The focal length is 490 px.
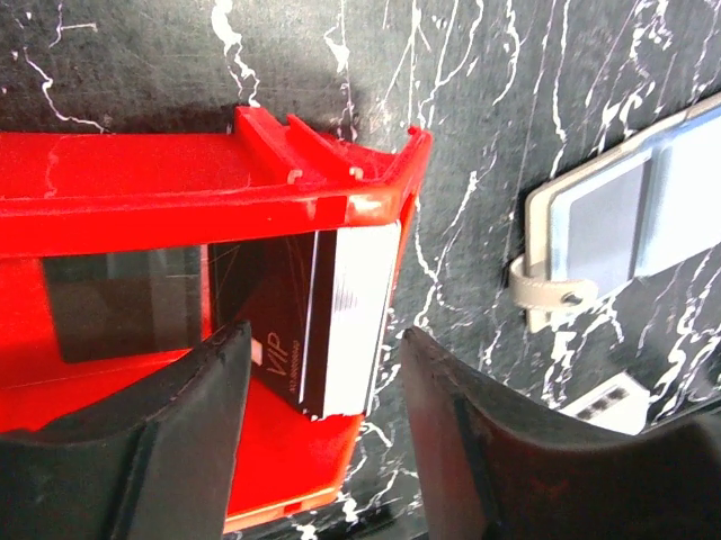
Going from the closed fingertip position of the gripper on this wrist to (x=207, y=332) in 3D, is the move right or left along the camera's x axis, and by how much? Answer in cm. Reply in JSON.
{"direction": "left", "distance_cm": 5.5}

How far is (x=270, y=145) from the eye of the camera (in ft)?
0.424

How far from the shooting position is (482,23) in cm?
18.7

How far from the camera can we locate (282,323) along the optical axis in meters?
0.169

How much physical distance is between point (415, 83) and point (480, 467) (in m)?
0.153

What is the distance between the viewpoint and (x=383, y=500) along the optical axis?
1.158ft

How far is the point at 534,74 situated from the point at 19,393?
24.1cm

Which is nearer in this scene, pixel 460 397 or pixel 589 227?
pixel 460 397

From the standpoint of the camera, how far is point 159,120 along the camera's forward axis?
15.5cm

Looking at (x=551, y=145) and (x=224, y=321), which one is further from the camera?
(x=551, y=145)

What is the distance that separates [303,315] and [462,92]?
11.2 cm

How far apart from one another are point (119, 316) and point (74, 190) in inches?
3.46

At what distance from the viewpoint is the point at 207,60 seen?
0.152 metres

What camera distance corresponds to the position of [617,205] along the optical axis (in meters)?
0.262

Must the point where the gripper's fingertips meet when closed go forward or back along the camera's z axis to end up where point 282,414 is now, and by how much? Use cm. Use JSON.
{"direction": "forward", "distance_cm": 3.5}

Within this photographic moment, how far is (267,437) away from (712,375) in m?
0.496

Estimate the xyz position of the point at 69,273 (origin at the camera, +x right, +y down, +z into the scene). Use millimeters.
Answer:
(-104, 1, 167)

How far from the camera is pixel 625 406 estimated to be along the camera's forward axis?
0.392 meters

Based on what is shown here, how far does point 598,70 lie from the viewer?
0.224 m

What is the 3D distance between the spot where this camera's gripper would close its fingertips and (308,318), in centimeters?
1.3

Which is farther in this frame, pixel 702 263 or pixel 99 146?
pixel 702 263

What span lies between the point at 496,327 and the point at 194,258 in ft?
0.614

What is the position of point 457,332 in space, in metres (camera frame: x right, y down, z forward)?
(0.055, 0.036, 0.283)

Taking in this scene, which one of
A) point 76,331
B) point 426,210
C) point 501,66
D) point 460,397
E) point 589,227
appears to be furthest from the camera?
point 589,227

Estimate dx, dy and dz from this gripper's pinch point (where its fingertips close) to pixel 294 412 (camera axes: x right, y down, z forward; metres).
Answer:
(-0.014, 0.036, 0.036)

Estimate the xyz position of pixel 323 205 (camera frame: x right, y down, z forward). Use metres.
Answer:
(-0.008, -0.014, 0.109)

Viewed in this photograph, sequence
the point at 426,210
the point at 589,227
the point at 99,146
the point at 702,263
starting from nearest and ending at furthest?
the point at 99,146, the point at 426,210, the point at 589,227, the point at 702,263
